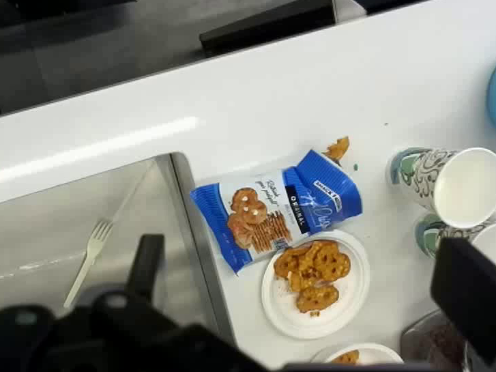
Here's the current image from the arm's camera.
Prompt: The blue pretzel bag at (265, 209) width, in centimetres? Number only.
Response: 8.7

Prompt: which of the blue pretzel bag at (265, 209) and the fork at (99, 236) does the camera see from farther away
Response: fork

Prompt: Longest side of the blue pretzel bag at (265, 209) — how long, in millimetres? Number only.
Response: 161

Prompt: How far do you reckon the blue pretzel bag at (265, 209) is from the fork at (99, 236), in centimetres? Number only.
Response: 31.3

